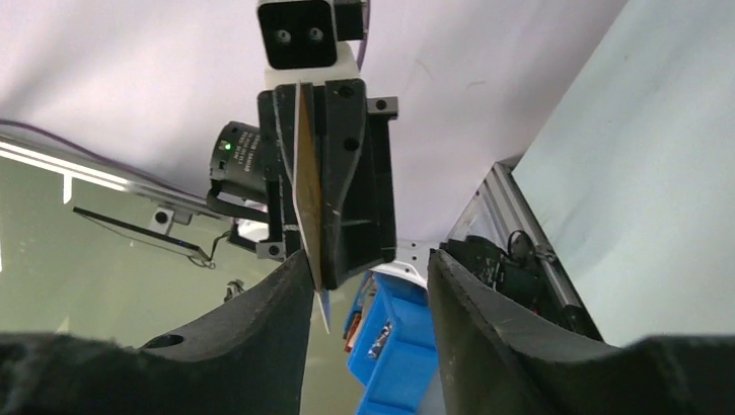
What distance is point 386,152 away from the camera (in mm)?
259

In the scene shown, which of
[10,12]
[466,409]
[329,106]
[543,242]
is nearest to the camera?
[466,409]

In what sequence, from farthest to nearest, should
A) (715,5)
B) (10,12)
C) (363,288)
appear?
(363,288) > (10,12) > (715,5)

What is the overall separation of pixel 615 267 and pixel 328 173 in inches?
16.80

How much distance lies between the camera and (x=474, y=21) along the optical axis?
0.695 m

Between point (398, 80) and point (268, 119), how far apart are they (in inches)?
21.69

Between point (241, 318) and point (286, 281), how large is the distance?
0.025 metres

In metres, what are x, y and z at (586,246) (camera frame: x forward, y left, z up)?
(0.548, -0.278, -0.049)

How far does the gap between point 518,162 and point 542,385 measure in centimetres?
85.0

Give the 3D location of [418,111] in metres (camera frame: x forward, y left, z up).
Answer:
(0.791, -0.092, 0.174)

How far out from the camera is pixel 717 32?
0.463 meters

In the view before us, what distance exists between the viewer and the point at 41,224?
3.911ft

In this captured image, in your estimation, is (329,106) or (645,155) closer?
(329,106)

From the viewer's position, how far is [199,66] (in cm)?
74.2

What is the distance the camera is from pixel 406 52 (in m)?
0.725

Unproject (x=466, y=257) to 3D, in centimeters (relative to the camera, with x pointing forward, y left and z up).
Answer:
(55.9, -12.7, -6.4)

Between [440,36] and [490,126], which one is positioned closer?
[440,36]

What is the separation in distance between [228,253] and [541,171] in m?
0.681

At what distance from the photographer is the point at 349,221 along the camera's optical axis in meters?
0.234

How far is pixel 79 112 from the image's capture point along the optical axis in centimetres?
79.6

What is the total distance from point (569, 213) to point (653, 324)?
20.4 centimetres

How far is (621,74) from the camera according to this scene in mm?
586

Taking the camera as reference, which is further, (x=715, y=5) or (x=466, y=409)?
(x=715, y=5)
